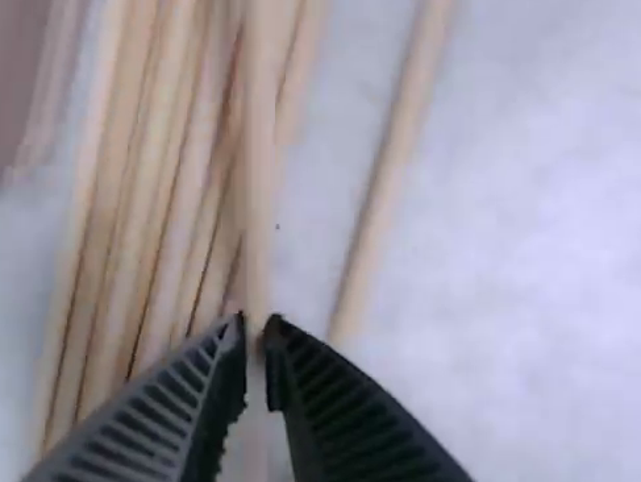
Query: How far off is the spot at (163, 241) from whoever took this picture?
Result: 142 millimetres.
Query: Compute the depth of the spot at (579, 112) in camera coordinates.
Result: 124 millimetres from the camera.
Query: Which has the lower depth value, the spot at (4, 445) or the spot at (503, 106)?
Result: That's the spot at (503, 106).
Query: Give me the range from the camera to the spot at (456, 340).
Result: Approximately 142 millimetres.
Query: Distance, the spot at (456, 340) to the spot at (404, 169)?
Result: ~43 millimetres
